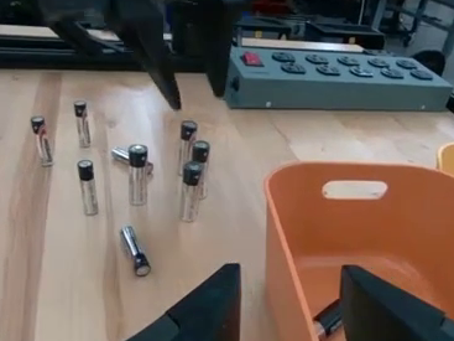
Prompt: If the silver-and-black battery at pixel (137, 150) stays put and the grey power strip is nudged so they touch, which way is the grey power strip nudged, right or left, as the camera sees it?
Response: left

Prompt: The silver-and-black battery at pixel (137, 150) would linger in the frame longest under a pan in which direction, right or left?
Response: left

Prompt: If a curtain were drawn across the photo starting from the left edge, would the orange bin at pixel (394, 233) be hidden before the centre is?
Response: no

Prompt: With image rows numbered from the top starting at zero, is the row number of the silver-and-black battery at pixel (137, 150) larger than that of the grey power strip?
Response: yes

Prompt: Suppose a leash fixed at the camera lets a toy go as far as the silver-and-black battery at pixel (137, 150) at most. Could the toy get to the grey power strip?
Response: no

